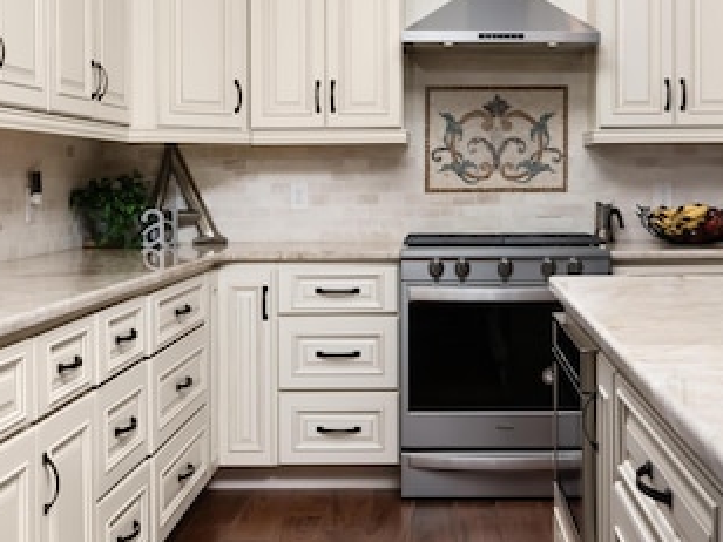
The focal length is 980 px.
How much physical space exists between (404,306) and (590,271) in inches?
26.9

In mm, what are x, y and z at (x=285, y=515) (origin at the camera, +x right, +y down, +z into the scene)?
(-272, 854, 3514)

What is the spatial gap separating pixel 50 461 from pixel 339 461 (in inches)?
68.9

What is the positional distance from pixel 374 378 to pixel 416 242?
54cm

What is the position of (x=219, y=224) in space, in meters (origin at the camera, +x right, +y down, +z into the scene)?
(-0.62, -0.21, 4.22)

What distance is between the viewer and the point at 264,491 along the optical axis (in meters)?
3.77

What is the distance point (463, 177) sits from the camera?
167 inches

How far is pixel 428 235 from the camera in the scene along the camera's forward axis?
403 cm

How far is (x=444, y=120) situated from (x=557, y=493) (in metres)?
1.98

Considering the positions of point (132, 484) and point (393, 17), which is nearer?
point (132, 484)

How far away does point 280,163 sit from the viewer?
166 inches

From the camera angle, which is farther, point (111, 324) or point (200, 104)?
point (200, 104)

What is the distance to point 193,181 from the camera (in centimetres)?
418

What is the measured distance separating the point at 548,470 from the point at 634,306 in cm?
183

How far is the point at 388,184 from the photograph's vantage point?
4244mm

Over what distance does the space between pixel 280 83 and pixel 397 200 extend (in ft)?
2.53

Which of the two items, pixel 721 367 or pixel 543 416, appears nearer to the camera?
pixel 721 367

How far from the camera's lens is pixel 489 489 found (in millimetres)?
3669

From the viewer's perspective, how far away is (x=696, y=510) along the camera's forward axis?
4.05ft

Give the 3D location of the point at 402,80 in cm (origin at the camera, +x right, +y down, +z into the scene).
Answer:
(17, -77, 392)

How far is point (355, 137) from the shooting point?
153 inches

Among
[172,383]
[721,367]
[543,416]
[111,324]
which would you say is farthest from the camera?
[543,416]

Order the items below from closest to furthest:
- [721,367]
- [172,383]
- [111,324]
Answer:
1. [721,367]
2. [111,324]
3. [172,383]
